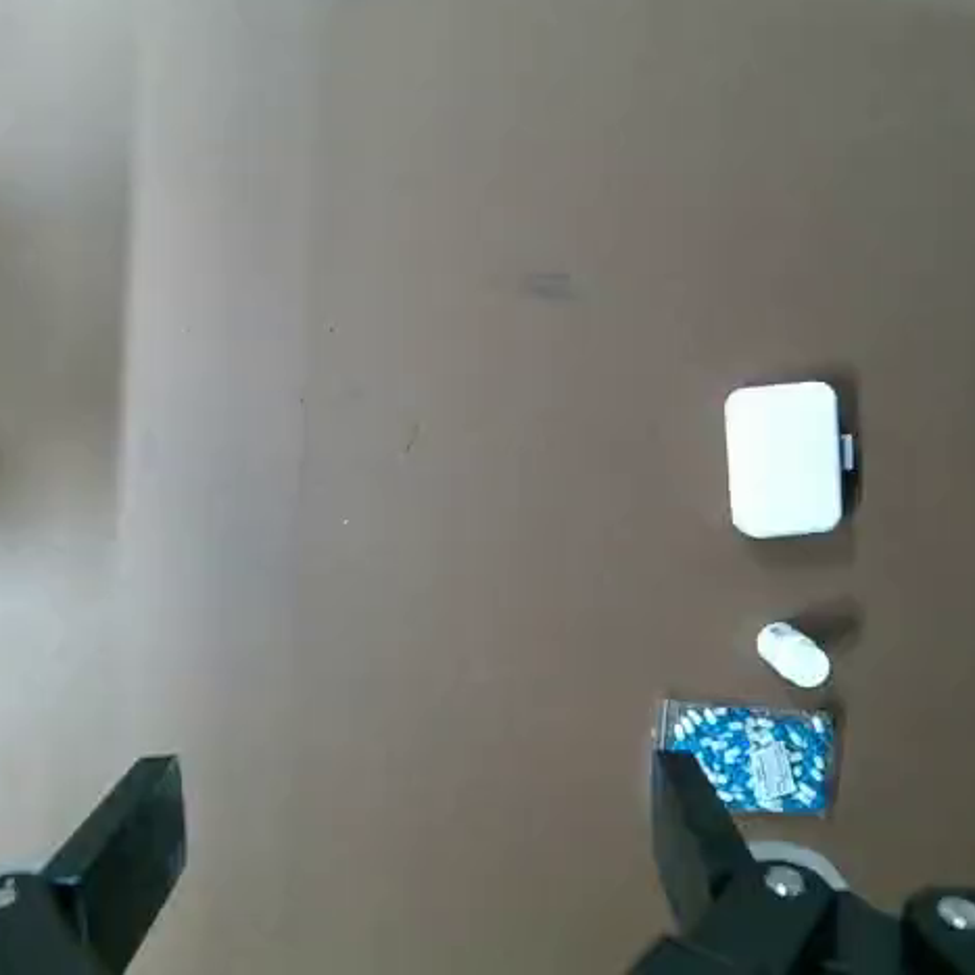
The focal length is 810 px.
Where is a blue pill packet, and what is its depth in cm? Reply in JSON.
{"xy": [769, 761], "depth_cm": 62.3}
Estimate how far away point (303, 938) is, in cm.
64.1
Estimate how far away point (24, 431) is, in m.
0.591
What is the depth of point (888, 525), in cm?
61.5
